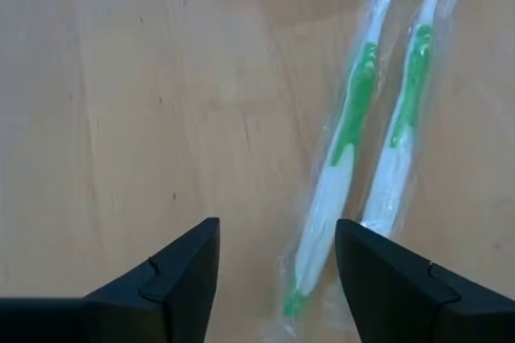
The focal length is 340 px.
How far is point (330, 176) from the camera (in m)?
0.14
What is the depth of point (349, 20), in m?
0.16
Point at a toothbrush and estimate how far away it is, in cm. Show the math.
Location: (330, 200)
Edge pixels: (330, 144), (356, 152)
Size in pixels = sqrt((356 - 330)^2 + (152 - 144)^2) = 27 px
Real size: about 1.1 cm
Depth = focal length * real size / size in pixels = 340 * 1.1 / 27 = 13.9 cm
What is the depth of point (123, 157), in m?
0.16
